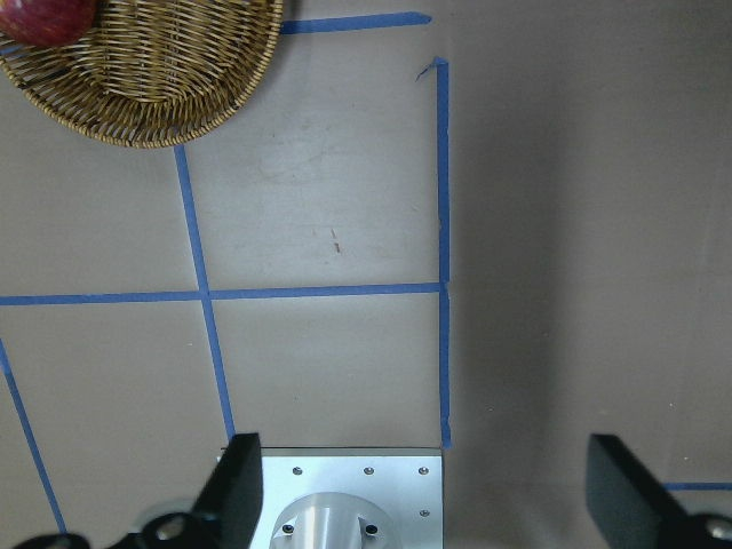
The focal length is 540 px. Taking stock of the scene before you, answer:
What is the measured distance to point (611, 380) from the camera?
1.796 ft

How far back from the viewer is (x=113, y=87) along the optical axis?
0.458 meters

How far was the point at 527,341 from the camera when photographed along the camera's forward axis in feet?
1.761

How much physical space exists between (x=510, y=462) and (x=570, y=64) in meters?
0.412

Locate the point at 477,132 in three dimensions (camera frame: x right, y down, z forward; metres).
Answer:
(0.088, -0.123, 0.462)

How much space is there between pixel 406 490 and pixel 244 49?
47.4 centimetres

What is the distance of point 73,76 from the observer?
452 millimetres

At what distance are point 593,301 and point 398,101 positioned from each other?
26.5 cm

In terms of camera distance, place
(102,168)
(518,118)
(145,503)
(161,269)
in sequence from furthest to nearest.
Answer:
1. (145,503)
2. (161,269)
3. (102,168)
4. (518,118)

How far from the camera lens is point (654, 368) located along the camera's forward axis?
1.768ft

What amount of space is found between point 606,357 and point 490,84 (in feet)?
0.964

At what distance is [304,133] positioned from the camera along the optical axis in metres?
0.470

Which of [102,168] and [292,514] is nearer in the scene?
[102,168]

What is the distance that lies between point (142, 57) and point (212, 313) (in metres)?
0.245

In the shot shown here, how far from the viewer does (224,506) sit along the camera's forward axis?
108 millimetres

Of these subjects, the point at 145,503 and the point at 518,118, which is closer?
the point at 518,118

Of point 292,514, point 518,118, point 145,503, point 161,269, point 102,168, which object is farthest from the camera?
point 145,503

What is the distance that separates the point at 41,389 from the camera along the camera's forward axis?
0.594 metres

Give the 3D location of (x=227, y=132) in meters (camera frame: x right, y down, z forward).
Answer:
(-0.132, -0.126, 0.474)

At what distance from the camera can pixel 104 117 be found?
450 mm

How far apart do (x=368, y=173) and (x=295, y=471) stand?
34.1cm

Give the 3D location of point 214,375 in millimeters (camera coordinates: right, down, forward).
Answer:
(-174, 109, 574)

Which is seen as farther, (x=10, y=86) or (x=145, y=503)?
(x=145, y=503)
